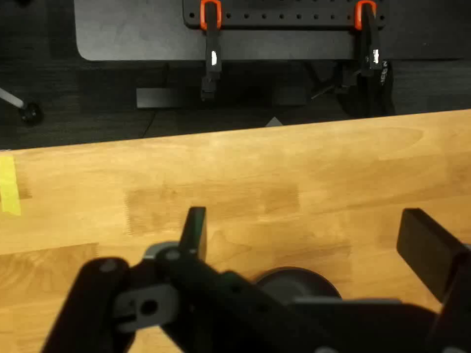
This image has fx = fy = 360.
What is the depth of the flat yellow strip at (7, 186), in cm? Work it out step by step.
Physical size ≈ 8.7 cm
Endpoints: (3, 156), (12, 214)
Size in pixels = √((12 − 3)² + (214 − 156)²) = 59 px
Distance from the camera = focal length × physical size / size in pixels = 360 × 8.7 / 59 = 53.1 cm
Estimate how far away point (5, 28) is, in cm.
122.2
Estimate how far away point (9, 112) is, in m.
1.24
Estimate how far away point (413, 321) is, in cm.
8.9
